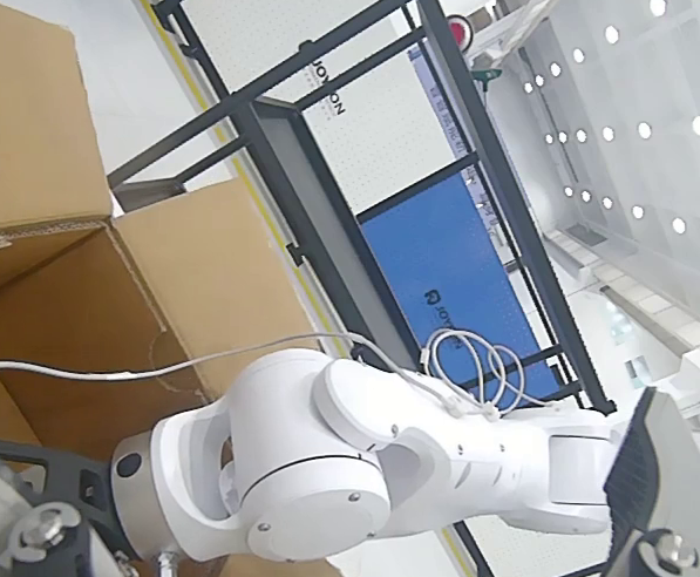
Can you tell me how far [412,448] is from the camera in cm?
29.3

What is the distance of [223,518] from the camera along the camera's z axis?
0.273 meters

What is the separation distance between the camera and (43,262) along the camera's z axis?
1.352 feet

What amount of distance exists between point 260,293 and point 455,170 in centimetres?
256.3

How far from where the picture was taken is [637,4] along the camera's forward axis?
561.1cm

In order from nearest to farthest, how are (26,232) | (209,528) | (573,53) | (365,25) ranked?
(209,528) < (26,232) < (365,25) < (573,53)

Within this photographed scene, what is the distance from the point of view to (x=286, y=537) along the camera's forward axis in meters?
0.262

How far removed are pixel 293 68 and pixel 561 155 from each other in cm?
651.1

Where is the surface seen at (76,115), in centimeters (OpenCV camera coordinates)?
(-17.4, -11.0, 37.7)

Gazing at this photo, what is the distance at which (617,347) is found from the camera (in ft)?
20.454

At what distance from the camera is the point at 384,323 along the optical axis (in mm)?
1191

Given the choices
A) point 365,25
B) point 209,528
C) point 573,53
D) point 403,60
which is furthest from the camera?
point 573,53

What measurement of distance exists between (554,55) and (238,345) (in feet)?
23.428

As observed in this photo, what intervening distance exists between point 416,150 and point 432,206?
0.971 feet

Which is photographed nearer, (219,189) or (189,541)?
(189,541)

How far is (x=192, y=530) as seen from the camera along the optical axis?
26.3cm

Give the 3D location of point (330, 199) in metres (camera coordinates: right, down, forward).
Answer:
(-0.044, -0.195, 1.299)

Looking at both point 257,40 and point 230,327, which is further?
point 257,40

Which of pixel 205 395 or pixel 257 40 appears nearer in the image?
pixel 205 395

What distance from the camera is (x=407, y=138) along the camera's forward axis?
9.859ft

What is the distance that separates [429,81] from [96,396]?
2843 millimetres

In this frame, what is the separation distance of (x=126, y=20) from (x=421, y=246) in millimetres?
1739

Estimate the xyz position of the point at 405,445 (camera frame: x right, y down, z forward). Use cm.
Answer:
(2.9, 8.2, 28.8)
